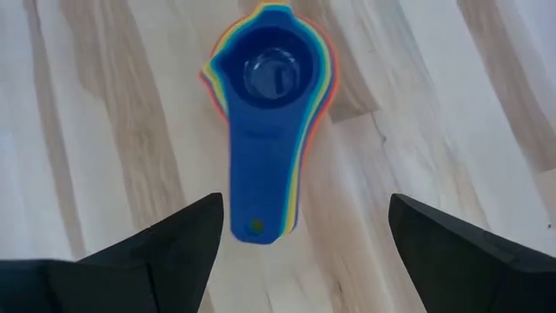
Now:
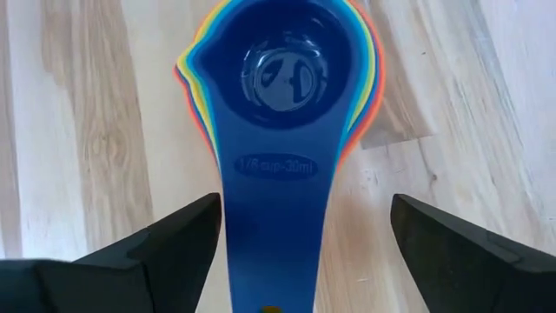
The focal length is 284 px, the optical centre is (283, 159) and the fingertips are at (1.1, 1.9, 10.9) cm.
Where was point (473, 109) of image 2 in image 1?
[407, 89]
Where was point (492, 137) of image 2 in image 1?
[420, 106]
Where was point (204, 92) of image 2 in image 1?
[223, 88]
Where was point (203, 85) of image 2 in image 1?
[222, 84]
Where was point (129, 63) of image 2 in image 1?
[151, 76]
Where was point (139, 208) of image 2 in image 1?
[170, 183]
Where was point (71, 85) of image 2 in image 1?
[105, 96]
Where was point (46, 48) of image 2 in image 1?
[81, 71]
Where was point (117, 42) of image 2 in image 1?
[139, 60]
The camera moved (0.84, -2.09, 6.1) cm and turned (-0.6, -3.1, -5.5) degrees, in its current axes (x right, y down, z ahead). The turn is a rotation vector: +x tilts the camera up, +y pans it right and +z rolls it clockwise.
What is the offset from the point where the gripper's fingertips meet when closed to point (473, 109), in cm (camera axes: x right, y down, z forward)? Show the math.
Same point in image 1: (407, 89)
Lens distortion: small
With the camera's turn undone = (407, 89) rotated by (0.6, 3.1, 5.5) degrees = (433, 97)
Parallax in x = 433 - 473 = -40 px
Pixels from centre = 433 - 283 = 150 px
Depth = (focal length * move right - pixels from centre * move ahead) / parallax = (284 * 0.84 - 150 * 6.1) / (-40) = (238.56 - 915) / (-40) = -676.44 / (-40) = 16.9 cm
Right of the camera ≈ 11.5 cm
Down from the camera ≈ -3.0 cm
From the fingertips = (right, down, depth) - fingertips = (11.5, -3.0, 16.9) - (1.1, 1.9, 10.9) = (10.4, -4.9, 6.0) cm
Between the fingers? no
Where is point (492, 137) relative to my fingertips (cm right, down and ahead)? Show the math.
Same point in image 1: (420, 106)
Lens distortion: small
With the camera's turn undone = (420, 106) rotated by (0.6, 3.1, 5.5) degrees = (445, 116)
Parallax in x = 445 - 492 = -47 px
Pixels from centre = 445 - 283 = 162 px
Depth = (focal length * move right - pixels from centre * move ahead) / parallax = (284 * 0.84 - 162 * 6.1) / (-47) = (238.56 - 988.2) / (-47) = -749.64 / (-47) = 15.9 cm
Right of the camera ≈ 11.9 cm
Down from the camera ≈ -1.2 cm
From the fingertips = (right, down, depth) - fingertips = (11.9, -1.2, 15.9) - (1.1, 1.9, 10.9) = (10.8, -3.1, 5.0) cm
Between the fingers? no
